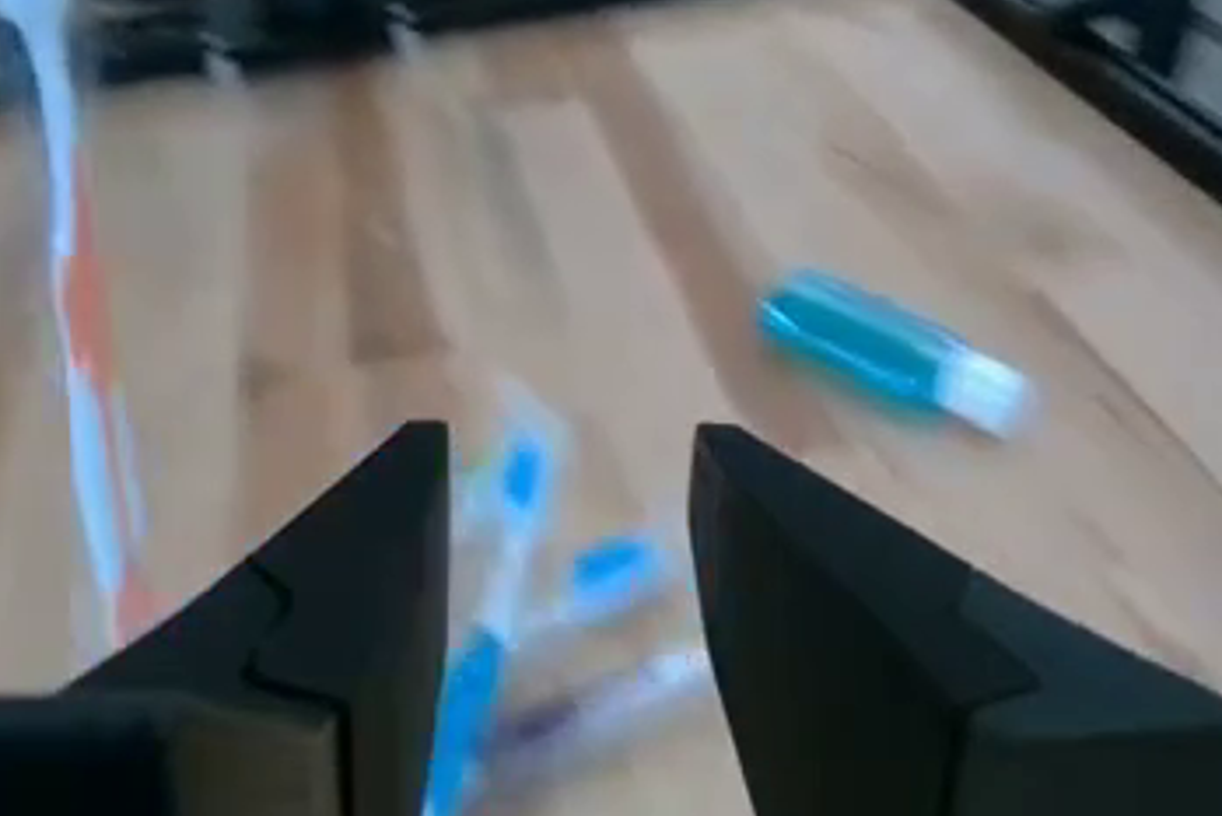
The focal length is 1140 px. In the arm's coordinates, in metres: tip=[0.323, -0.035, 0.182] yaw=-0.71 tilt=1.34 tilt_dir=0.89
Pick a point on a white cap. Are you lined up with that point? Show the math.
White cap: pixel (989, 397)
Going straight down, the gripper lands: below the image
Offset right in the image: about 0.140 m
Offset up in the image: about 0.201 m
Image right, in the arm's axes = (cos(yaw), sin(yaw)) = (cos(-0.71), sin(-0.71)) = (0.758, -0.652)
Image up, in the arm's axes = (-sin(yaw), cos(yaw)) = (0.652, 0.758)
Move = offset right * image right + offset up * image up = 0.140 * (0.758, -0.652) + 0.201 * (0.652, 0.758) = (0.237, 0.061) m
New position = tip + move = (0.323, -0.035) + (0.237, 0.061) = (0.560, 0.026) m
Distance to move = sqrt(0.237^2 + 0.061^2) = 0.245 m
Lined up (within 0.02 m)? 0.245 >= 0.02, so no
